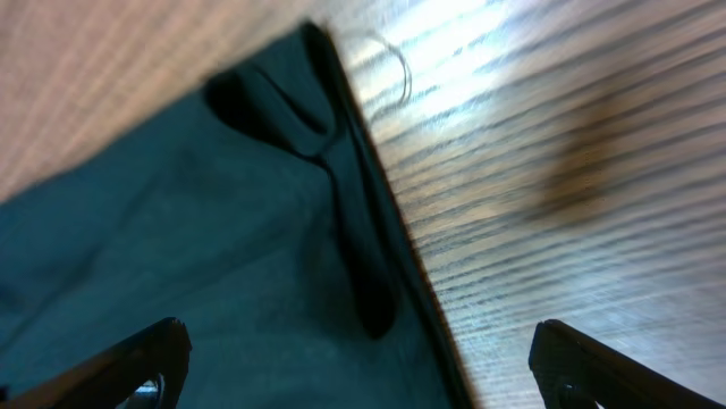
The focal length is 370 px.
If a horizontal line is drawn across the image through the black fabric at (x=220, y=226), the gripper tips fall below it.
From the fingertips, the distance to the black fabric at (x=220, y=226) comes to 108 mm.
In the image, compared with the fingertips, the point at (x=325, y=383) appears lower.
